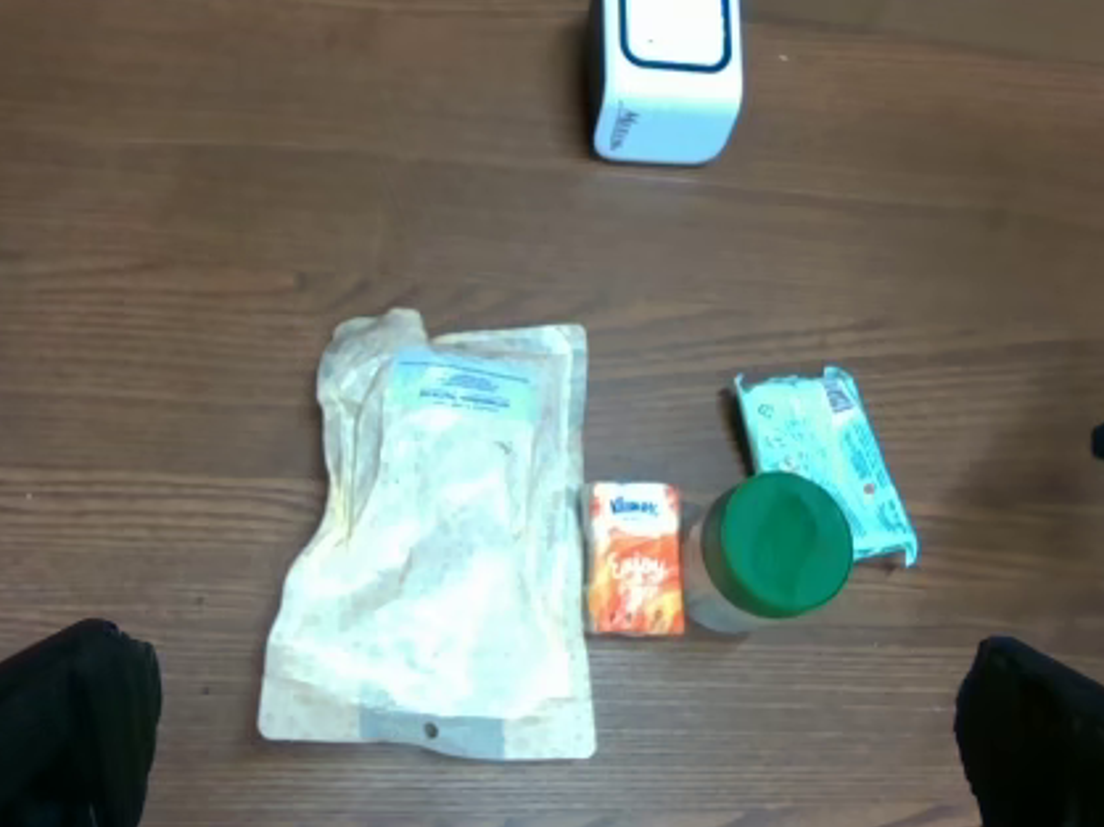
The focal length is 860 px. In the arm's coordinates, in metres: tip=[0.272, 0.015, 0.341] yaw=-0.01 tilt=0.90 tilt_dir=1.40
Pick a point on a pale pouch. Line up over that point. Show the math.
Pale pouch: at (426, 653)
Spot straight below the gripper: (400, 737)
Gap right in the image ≈ 0.010 m
Gap up in the image ≈ 0.037 m
Image right, in the arm's axes = (cos(yaw), sin(yaw)) = (cos(-0.01), sin(-0.01)) = (1.000, -0.010)
Image up, in the arm's axes = (-sin(yaw), cos(yaw)) = (0.010, 1.000)
Move = gap right × image right + gap up × image up = 0.010 × (1.000, -0.010) + 0.037 × (0.010, 1.000) = (0.010, 0.037) m
Goal = tip + move = (0.272, 0.015) + (0.010, 0.037) = (0.282, 0.052) m
Length of the move = √(0.010² + 0.037²) = 0.038 m
Lined up before moving (within 0.02 m)? 0.038 ≥ 0.02, so no
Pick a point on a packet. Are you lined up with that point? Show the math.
Packet: at (632, 508)
Spot straight below the gripper: (400, 737)
Gap right in the image ≈ 0.109 m
Gap up in the image ≈ 0.110 m
Image right, in the arm's axes = (cos(yaw), sin(yaw)) = (cos(-0.01), sin(-0.01)) = (1.000, -0.010)
Image up, in the arm's axes = (-sin(yaw), cos(yaw)) = (0.010, 1.000)
Move = gap right × image right + gap up × image up = 0.109 × (1.000, -0.010) + 0.110 × (0.010, 1.000) = (0.110, 0.109) m
Goal = tip + move = (0.272, 0.015) + (0.110, 0.109) = (0.382, 0.124) m
Length of the move = √(0.110² + 0.109²) = 0.155 m
Lined up (within 0.02 m)? 0.155 ≥ 0.02, so no
